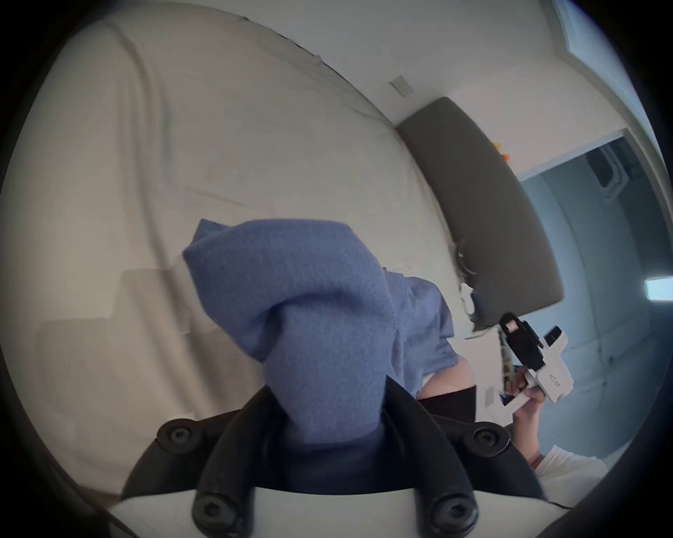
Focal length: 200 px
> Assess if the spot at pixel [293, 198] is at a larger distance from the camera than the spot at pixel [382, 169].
no
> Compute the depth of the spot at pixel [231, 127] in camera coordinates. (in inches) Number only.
7.6
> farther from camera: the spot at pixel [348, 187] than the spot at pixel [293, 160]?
yes
